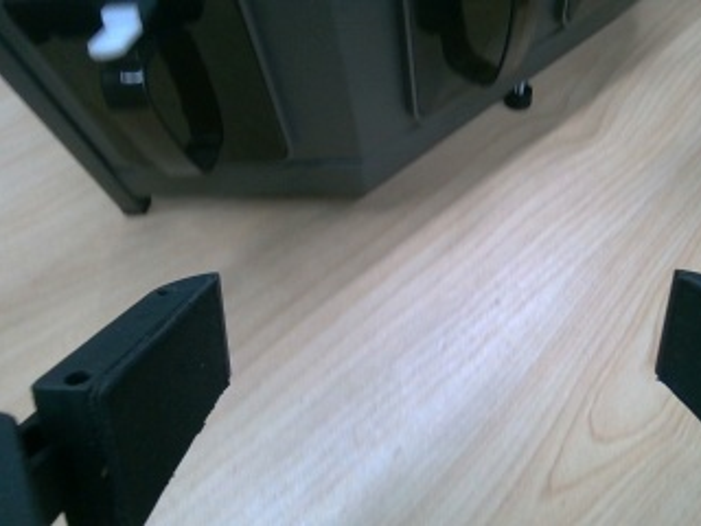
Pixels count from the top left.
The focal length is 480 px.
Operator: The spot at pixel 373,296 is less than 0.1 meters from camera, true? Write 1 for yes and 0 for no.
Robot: 0
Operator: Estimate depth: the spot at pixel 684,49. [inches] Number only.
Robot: 12.0
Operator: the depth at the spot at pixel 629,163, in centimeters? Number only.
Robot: 25.5
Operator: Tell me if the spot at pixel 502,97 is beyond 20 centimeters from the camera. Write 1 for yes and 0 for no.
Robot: 1
